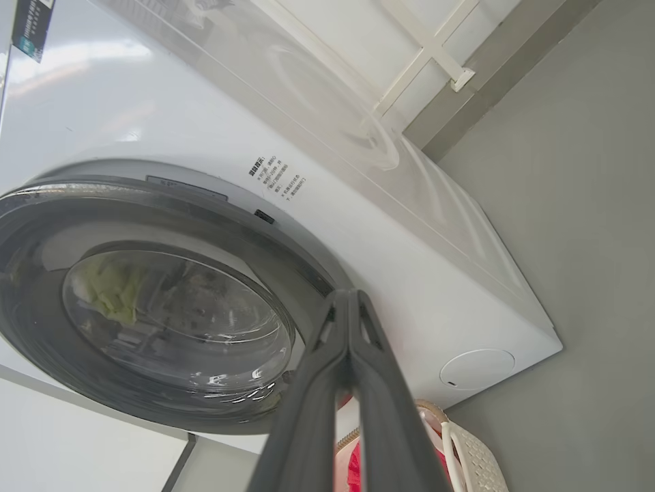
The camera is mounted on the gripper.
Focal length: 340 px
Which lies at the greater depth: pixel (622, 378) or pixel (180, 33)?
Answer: pixel (622, 378)
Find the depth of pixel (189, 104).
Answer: 26.9 cm
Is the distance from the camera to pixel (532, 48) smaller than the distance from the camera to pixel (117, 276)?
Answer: nope
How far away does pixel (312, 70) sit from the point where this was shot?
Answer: 50.1 cm
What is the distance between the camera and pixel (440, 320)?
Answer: 39.1 cm
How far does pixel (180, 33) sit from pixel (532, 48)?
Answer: 92.8 cm
